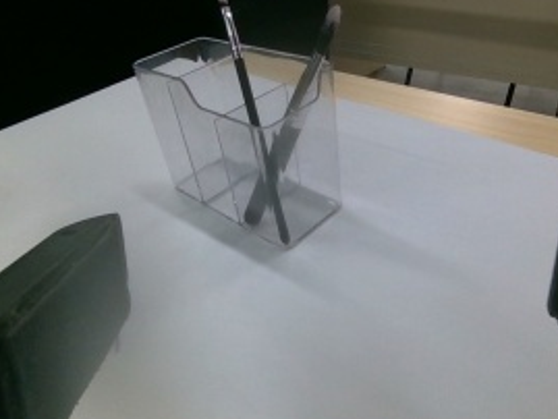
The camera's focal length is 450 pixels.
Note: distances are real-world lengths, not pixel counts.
The direct distance between the point at (x=106, y=305) and the point at (x=359, y=96) works out to 452mm.
The direct distance between the point at (x=335, y=154) and the point at (x=127, y=59) works out to 746mm.
The direct distance between the point at (x=301, y=158) and the point at (x=301, y=372) works out to 114mm.
Comparing the point at (x=359, y=96) with the point at (x=482, y=75), the nearer to the camera is the point at (x=359, y=96).
Looking at the point at (x=127, y=59) and the point at (x=335, y=154), what sits nearer the lens is the point at (x=335, y=154).
